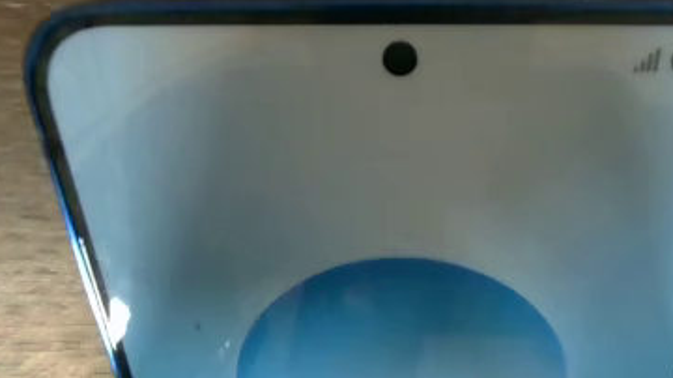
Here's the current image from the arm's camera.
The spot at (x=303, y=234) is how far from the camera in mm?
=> 73 millimeters
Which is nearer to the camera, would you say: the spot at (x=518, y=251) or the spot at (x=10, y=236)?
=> The spot at (x=518, y=251)
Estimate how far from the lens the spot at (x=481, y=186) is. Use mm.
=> 69 millimeters
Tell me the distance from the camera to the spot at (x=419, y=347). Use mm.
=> 77 millimeters
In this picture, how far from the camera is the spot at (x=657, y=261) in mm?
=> 70 millimeters
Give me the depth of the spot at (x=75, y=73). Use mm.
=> 68 millimeters
